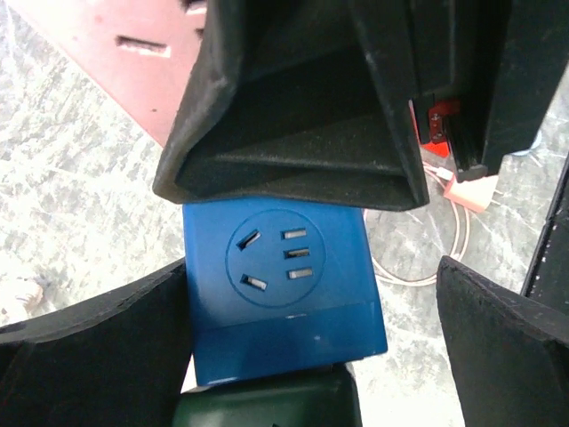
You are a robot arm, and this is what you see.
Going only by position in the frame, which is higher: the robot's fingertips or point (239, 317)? The robot's fingertips are higher in the frame.
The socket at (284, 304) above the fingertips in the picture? No.
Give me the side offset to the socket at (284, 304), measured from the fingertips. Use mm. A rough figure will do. It comes to 9 millimetres to the left.
